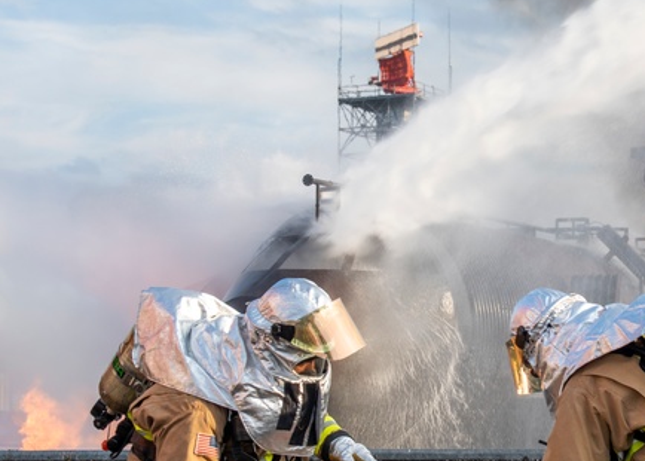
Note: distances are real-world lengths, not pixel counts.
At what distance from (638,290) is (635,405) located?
1807 centimetres

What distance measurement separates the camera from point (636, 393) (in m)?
5.35

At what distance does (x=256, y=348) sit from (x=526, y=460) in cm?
1133

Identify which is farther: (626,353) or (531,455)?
(531,455)

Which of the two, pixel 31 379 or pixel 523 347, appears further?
pixel 31 379

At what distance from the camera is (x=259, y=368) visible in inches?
226

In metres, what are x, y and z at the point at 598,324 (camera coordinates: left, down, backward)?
(-1.10, 0.38, -5.48)

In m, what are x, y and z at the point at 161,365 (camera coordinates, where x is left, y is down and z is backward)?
(0.66, 0.56, -5.82)

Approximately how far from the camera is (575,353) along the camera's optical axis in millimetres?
5484

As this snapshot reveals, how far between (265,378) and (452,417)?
12822 millimetres

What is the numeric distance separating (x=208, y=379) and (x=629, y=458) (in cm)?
173

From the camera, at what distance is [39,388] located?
22731 millimetres

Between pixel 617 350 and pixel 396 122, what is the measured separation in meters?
64.5

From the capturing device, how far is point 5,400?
155 ft

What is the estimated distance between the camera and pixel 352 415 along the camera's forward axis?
55.3ft

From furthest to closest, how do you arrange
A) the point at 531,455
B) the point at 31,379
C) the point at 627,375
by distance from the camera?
1. the point at 31,379
2. the point at 531,455
3. the point at 627,375

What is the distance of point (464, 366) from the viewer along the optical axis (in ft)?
60.5

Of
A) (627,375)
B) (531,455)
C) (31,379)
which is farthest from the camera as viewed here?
(31,379)

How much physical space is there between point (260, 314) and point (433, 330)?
1193 cm

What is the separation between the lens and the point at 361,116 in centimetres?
7223

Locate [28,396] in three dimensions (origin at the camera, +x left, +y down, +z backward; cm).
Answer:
(470, 268, -2284)

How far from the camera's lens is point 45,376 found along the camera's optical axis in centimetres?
2257

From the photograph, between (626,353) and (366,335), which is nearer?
(626,353)
